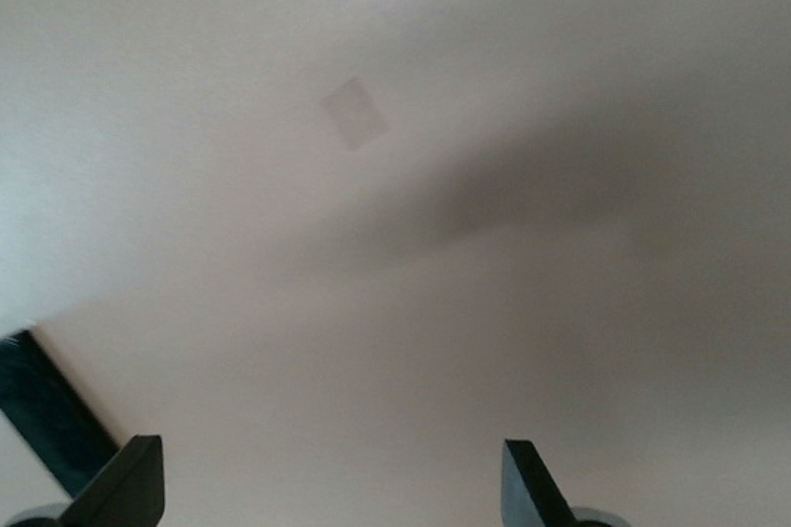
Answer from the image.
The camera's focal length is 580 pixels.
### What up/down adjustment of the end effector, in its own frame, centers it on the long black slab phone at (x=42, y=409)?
In the gripper's own frame, the vertical correction needed to align with the long black slab phone at (x=42, y=409) is 9.0 cm down.

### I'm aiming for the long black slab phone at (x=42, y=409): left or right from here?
It's left for the long black slab phone at (x=42, y=409).

